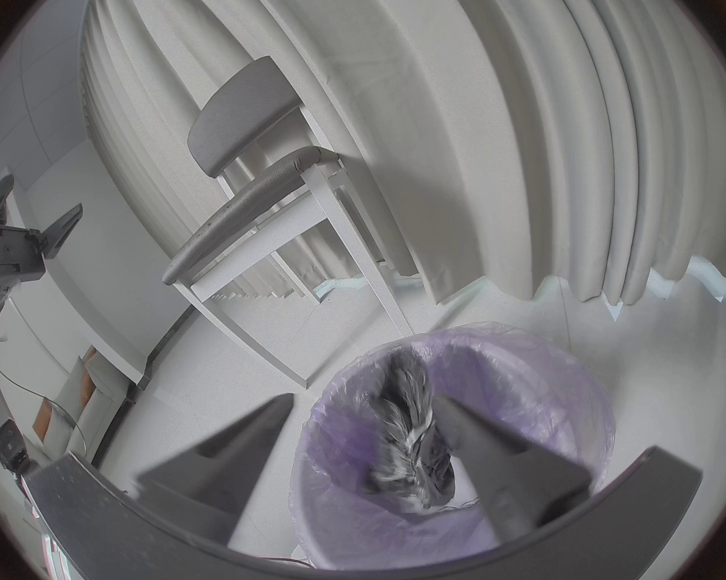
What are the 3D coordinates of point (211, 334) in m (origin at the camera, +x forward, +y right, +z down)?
(1.291, -1.089, 0.318)

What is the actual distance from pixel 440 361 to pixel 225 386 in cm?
92.2

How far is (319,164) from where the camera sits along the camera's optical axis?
9.61 inches

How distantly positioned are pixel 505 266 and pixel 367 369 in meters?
0.366

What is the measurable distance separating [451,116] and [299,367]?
0.724m

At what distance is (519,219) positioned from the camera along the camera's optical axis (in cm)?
29.0

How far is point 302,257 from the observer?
0.832 metres

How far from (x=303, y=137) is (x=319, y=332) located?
62.9cm

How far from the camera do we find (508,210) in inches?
11.74

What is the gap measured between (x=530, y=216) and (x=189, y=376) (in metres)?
1.639

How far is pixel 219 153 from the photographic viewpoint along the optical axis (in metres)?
0.470

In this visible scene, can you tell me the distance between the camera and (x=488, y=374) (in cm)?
15.7

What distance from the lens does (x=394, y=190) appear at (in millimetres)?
360

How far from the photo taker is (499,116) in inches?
7.81

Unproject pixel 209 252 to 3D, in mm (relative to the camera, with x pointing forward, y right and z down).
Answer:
(283, -241, -59)

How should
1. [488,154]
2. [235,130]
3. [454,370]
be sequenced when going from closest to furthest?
[454,370]
[488,154]
[235,130]

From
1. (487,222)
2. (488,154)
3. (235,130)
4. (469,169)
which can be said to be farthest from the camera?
(235,130)

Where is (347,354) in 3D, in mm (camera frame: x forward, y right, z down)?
(571, -43, 179)

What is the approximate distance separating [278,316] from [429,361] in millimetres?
889

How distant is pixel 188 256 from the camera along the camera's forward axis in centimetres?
27.5

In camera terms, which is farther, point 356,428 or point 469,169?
point 469,169

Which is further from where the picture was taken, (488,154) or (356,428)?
(488,154)

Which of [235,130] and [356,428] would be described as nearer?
[356,428]
